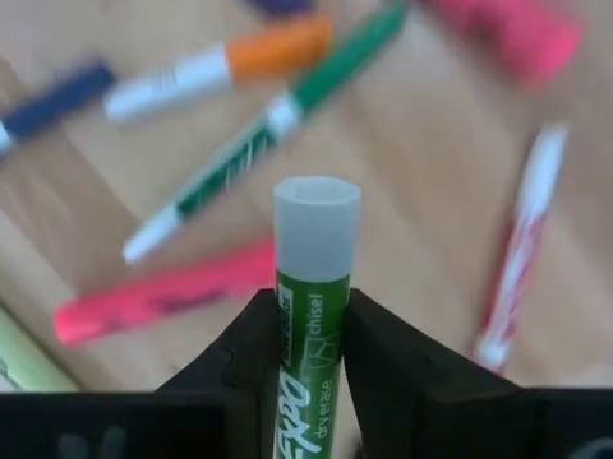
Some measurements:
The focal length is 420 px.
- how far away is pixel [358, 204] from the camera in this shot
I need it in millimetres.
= 86
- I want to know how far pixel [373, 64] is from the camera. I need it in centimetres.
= 15.2
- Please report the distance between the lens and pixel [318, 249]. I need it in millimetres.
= 85
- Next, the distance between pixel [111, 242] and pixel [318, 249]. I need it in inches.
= 4.7
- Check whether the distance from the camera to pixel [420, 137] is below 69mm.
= No
